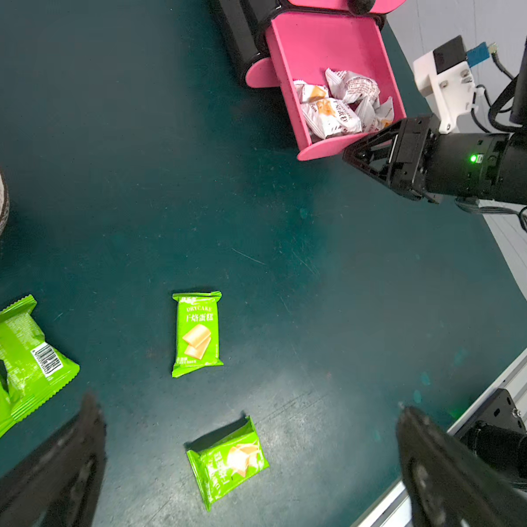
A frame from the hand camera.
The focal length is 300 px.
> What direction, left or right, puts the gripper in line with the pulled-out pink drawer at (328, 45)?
I'm going with right.
